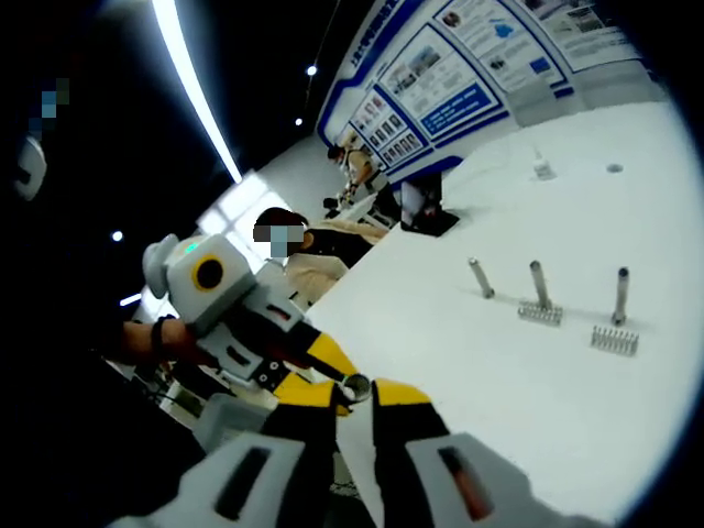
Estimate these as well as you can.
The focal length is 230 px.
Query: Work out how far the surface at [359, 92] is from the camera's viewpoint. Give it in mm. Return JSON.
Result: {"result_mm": 2479}
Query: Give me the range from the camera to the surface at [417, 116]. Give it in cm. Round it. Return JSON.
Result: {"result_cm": 222}
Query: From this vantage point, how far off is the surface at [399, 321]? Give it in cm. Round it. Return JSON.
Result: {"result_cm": 35}
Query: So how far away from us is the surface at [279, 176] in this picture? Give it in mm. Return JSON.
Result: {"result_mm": 4078}
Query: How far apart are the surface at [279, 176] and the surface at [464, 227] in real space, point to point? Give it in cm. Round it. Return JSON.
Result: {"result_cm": 440}
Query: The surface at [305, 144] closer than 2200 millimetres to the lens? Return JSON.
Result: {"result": false}
